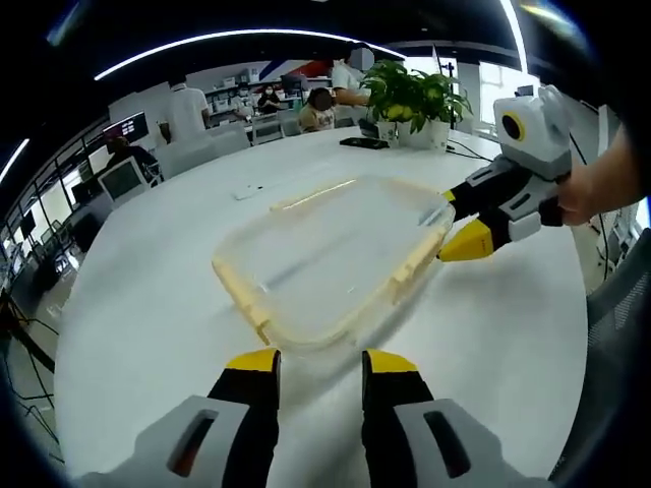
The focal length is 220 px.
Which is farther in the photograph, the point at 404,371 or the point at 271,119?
the point at 271,119

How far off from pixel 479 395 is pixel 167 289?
0.321m

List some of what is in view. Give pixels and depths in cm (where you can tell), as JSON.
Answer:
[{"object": "white round table", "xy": [143, 295], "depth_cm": 19.9}, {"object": "dark phone", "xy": [363, 143], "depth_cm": 64.9}, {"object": "clear plastic container", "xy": [331, 254]}]

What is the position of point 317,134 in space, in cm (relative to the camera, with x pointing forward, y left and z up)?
(95.5, 2.0, 57.8)

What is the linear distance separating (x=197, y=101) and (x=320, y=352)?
2.556 meters

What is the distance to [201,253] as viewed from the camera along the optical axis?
0.835ft

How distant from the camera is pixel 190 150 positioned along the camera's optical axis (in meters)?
0.758

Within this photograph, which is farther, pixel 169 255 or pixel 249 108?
pixel 249 108

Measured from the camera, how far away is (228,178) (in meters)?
0.513

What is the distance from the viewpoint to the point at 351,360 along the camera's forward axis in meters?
0.137

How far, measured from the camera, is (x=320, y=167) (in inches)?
18.90

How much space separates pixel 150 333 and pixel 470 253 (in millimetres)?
302

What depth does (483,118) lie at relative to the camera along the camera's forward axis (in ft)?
9.545

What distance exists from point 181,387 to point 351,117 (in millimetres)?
1569

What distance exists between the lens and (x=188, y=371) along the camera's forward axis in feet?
0.427

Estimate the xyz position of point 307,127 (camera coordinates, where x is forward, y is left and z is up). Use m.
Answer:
(2.183, 0.163, 1.424)

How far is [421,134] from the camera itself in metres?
0.585

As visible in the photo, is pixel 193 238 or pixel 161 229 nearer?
pixel 193 238
